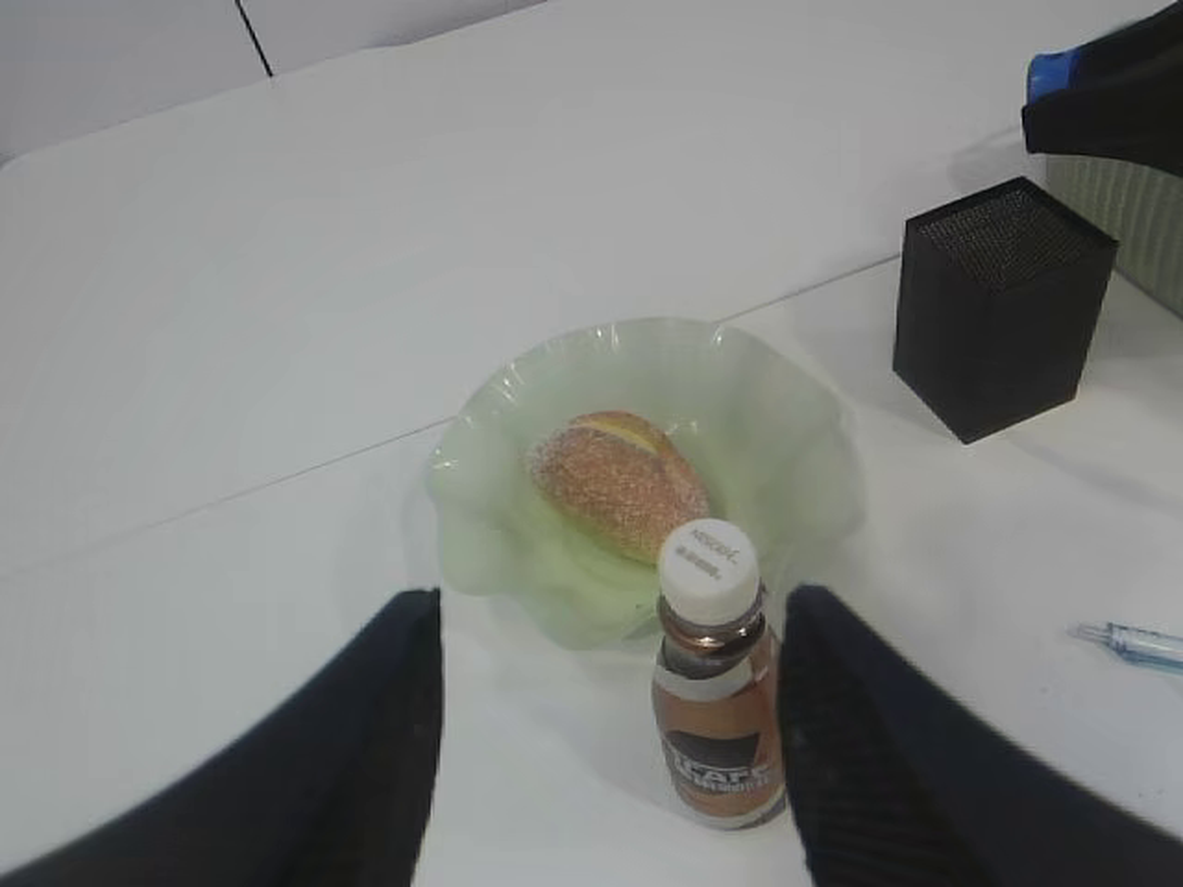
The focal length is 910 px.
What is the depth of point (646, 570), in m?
0.473
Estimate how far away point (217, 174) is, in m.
0.865
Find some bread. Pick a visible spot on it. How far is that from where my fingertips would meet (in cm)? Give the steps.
Where the fingertips would meet: at (610, 653), depth ≈ 12.0 cm
Bread: at (605, 470), depth ≈ 45.3 cm
Forward = object depth - fingertip depth = 45.3 - 12.0 = 33.3 cm
Right of the fingertips ≈ 0.3 cm
Down from the fingertips ≈ -0.4 cm
Distance = √(forward² + right² + down²) = √(33.3² + 0.3² + (-0.4)²) = 33.3 cm
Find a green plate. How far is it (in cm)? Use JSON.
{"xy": [749, 416], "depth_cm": 51.0}
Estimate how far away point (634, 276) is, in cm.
65.7
